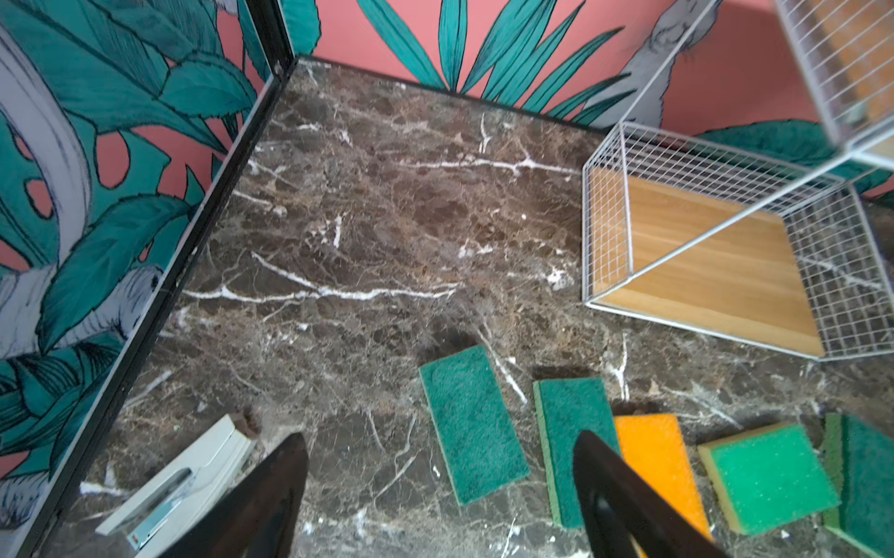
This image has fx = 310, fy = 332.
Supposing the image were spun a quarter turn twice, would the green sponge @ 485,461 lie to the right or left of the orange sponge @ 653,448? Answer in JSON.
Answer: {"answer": "right"}
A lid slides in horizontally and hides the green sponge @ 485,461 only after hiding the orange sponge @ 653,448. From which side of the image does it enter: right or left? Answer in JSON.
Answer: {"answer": "right"}
